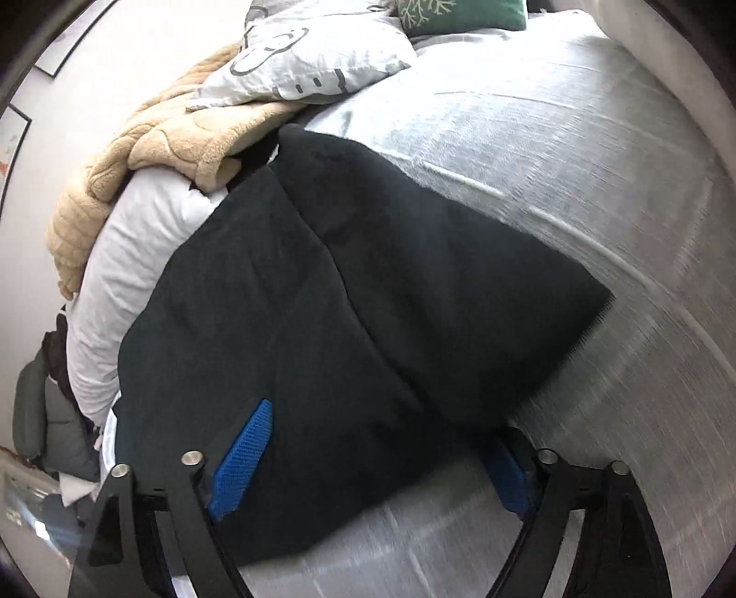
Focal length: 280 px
nearest pick (point column 187, row 530, point column 481, row 393) = point column 187, row 530
dist point column 481, row 393 to point column 329, row 174 = 13.7 centimeters
point column 336, row 317 distance from viewpoint = 12.1 centimeters
point column 313, row 446 depth from viewpoint = 10.8 centimeters
